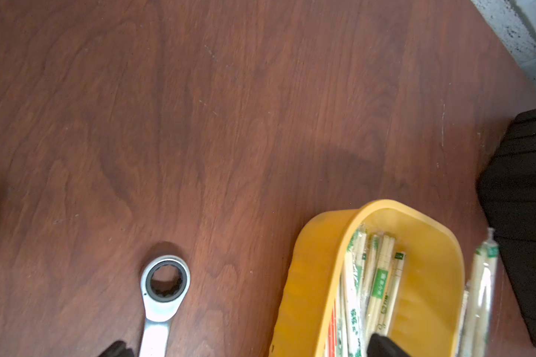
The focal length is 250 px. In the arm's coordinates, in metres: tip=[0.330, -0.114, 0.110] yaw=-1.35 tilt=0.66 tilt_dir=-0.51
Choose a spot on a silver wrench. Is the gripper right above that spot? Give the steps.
Silver wrench: pixel (163, 304)
Spot straight below the gripper: (193, 276)
Offset right in the picture ≈ -0.022 m
Offset up in the picture ≈ -0.011 m
Picture right, in the arm's axes = (cos(yaw), sin(yaw)) = (cos(-1.35), sin(-1.35)) = (0.219, -0.976)
Picture up, in the arm's axes = (-sin(yaw), cos(yaw)) = (0.976, 0.219)
Move = offset right * picture right + offset up * picture up = -0.022 * (0.219, -0.976) + (-0.011) * (0.976, 0.219) = (-0.016, 0.019) m
Target = tip + move = (0.330, -0.114) + (-0.016, 0.019) = (0.314, -0.095) m
Length of the move = sqrt((-0.016)^2 + 0.019^2) = 0.025 m
Lined up (within 0.02 m)? 0.025 >= 0.02, so no
